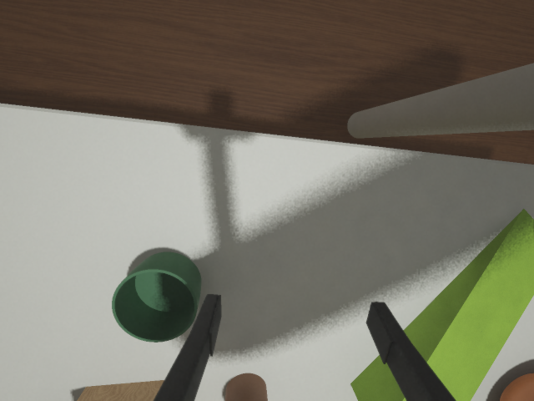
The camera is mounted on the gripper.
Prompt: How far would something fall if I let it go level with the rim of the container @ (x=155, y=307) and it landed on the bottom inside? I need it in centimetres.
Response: 2.5

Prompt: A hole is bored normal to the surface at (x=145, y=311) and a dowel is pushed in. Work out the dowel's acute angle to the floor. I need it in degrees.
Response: 5

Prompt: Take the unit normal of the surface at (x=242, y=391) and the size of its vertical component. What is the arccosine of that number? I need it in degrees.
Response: 90

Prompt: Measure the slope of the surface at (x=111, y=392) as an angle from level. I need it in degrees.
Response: 90

